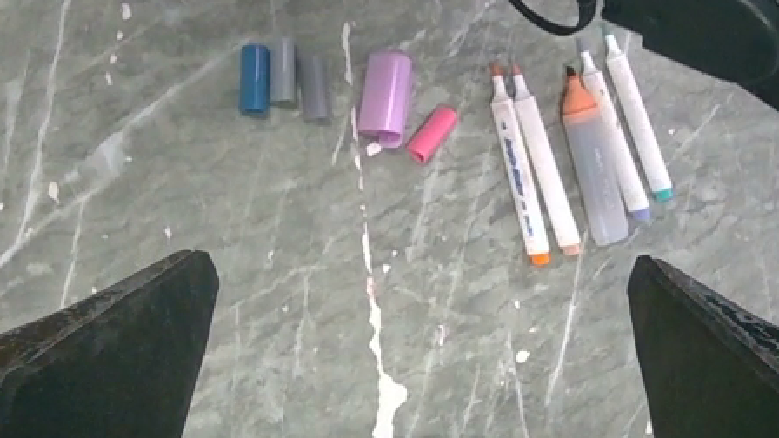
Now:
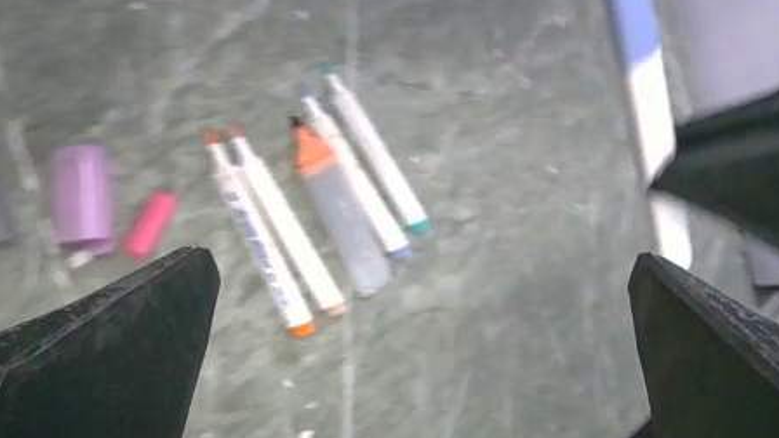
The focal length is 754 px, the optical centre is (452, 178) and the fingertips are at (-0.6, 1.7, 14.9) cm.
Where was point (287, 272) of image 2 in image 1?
[537, 204]
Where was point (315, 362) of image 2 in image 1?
[544, 292]
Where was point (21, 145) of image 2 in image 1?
[347, 45]
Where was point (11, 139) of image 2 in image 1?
[343, 38]
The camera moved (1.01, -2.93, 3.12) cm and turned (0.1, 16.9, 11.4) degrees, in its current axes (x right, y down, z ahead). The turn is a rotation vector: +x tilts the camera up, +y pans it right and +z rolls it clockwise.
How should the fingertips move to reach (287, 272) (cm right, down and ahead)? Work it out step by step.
Same point in image 1: (537, 204)
Lens distortion: small
Corrected for the turn = (537, 204) rotated by (-0.1, -16.9, -11.4) degrees = (318, 210)
Disparity in y = 210 - 272 = -62 px
Pixels from centre = 210 - 178 = 32 px
Depth = (focal length * move down - pixels from centre * move ahead) / disparity = (754 * (-2.93) - 32 * 3.12) / (-62) = (-2209.22 - 99.84) / (-62) = -2309.06 / (-62) = 37.2 cm
Right of the camera = (x - centre x) * depth / focal length = (287 - 452) * 37.2 / 754 = -8.1 cm
Down from the camera = (y - centre y) * depth / focal length = (272 - 178) * 37.2 / 754 = 4.6 cm
Offset = (right, down, depth) - fingertips = (-8.1, 4.6, 37.2) - (-0.6, 1.7, 14.9) = (-7.5, 2.9, 22.3) cm
Between the fingers? no
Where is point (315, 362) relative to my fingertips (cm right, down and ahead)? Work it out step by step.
Same point in image 1: (544, 292)
Lens distortion: small
Corrected for the turn = (544, 292) rotated by (-0.1, -16.9, -11.4) degrees = (342, 295)
Disparity in y = 295 - 362 = -67 px
Pixels from centre = 295 - 178 = 117 px
Depth = (focal length * move down - pixels from centre * move ahead) / disparity = (754 * (-2.93) - 117 * 3.12) / (-67) = (-2209.22 - 365.04) / (-67) = -2574.26 / (-67) = 38.4 cm
Right of the camera = (x - centre x) * depth / focal length = (315 - 452) * 38.4 / 754 = -7.0 cm
Down from the camera = (y - centre y) * depth / focal length = (362 - 178) * 38.4 / 754 = 9.4 cm
Offset = (right, down, depth) - fingertips = (-7.0, 9.4, 38.4) - (-0.6, 1.7, 14.9) = (-6.4, 7.7, 23.5) cm
Between the fingers? no
